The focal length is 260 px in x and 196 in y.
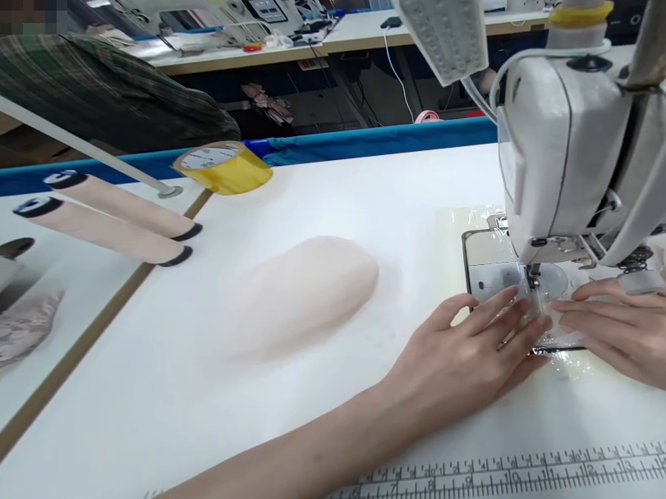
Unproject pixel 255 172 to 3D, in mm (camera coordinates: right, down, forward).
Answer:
(-101, -155, 523)

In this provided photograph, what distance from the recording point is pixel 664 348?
0.078m

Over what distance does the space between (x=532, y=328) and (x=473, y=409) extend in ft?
0.292

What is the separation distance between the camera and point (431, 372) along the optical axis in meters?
0.161

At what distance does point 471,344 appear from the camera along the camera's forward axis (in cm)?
15.5

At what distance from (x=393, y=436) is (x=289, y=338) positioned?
0.162m

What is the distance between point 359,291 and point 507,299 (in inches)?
5.84

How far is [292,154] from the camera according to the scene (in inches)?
25.72

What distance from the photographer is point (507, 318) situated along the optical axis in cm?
17.8

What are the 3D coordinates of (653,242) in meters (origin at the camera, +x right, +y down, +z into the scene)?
(0.283, -0.013, 0.146)

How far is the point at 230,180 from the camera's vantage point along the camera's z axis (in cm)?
51.8

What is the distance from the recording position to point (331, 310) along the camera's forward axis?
0.288m

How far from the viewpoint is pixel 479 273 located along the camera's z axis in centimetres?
24.3

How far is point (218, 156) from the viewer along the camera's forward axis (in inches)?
22.10

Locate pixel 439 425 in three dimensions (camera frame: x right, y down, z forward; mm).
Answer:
(57, 145, 152)
